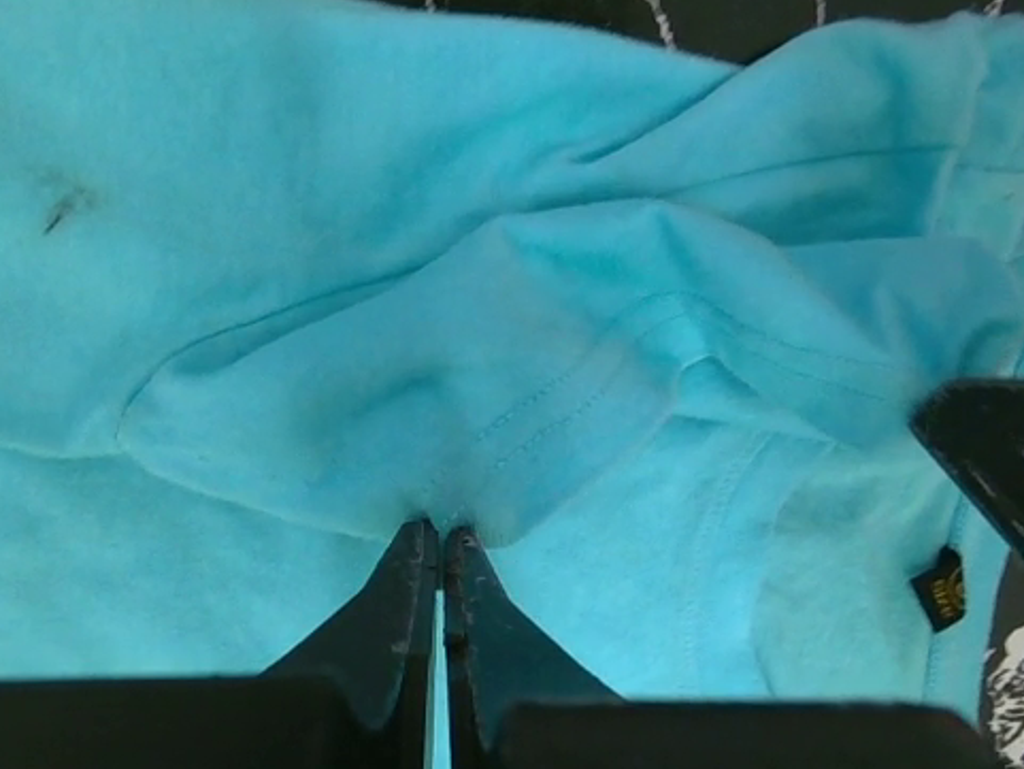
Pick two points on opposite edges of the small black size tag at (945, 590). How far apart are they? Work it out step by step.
True span ≈ 1.6 cm
Opposite edges: (934, 567), (960, 619)
Span in pixels = √((960 − 934)² + (619 − 567)²) = 58 px
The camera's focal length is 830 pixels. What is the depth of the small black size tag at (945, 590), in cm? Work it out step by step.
Distance = focal length × true span ÷ span in pixels = 830 × 1.6 ÷ 58 = 22.9 cm
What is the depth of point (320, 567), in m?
0.180
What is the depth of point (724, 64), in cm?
17.7
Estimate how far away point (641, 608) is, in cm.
20.2
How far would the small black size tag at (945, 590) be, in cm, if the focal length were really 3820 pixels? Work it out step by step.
Distance = focal length × true span ÷ span in pixels = 3820 × 1.6 ÷ 58 = 105.4 cm
